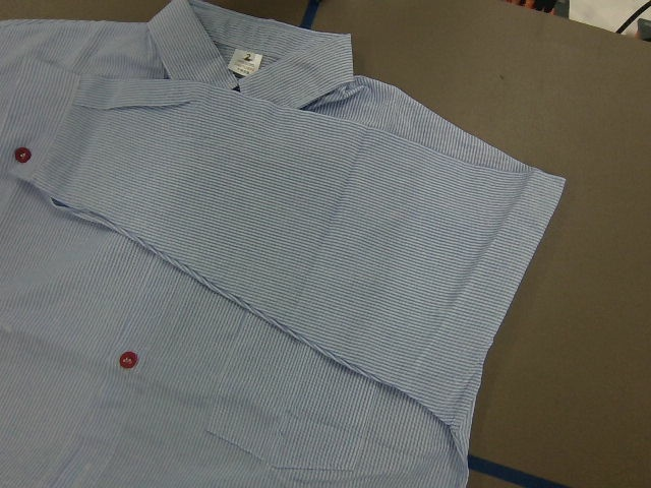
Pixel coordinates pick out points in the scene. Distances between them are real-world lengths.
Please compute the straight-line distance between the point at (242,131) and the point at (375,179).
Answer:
121 mm
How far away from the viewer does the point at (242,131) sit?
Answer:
402 mm
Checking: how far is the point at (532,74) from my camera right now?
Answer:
427 mm
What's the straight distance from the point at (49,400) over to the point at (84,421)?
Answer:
32 mm
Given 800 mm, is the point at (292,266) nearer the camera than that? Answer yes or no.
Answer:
yes
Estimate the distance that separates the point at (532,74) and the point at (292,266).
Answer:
279 mm
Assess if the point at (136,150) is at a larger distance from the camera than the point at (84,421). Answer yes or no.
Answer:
yes
